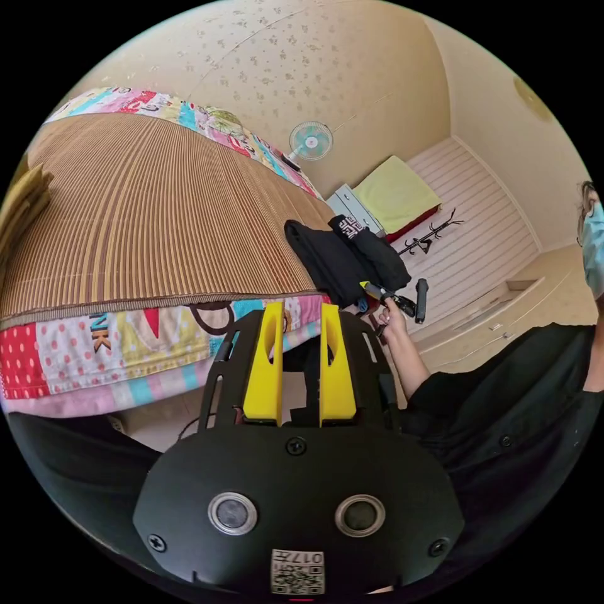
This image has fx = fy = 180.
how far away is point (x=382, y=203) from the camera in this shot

2.068 metres.

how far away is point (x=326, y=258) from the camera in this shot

0.511 metres.

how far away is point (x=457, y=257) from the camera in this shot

1.933 metres.

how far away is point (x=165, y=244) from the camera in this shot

0.217 metres.

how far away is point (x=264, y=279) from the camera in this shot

0.375 metres.

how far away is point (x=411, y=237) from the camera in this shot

2.167 metres.

